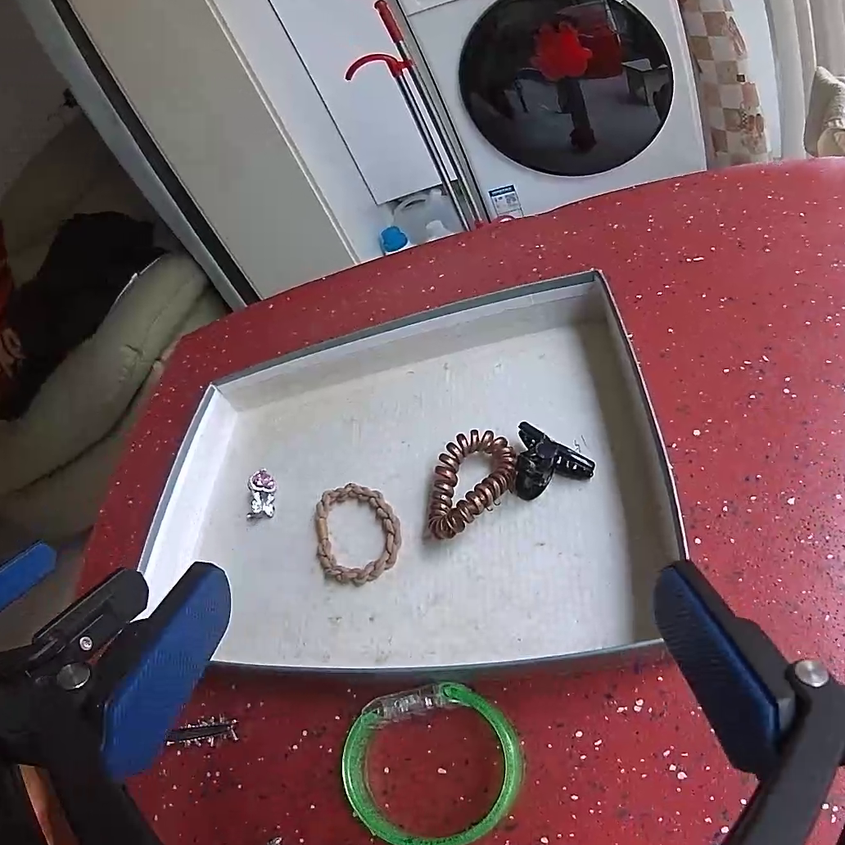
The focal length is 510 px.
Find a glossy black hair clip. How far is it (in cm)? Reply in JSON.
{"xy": [546, 454], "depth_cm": 22.6}
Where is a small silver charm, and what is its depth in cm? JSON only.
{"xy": [259, 484], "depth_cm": 29.3}
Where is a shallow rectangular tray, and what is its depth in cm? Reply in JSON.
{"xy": [556, 576], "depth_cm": 20.5}
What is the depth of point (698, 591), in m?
0.09
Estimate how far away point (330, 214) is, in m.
0.93
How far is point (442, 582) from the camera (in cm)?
22.3
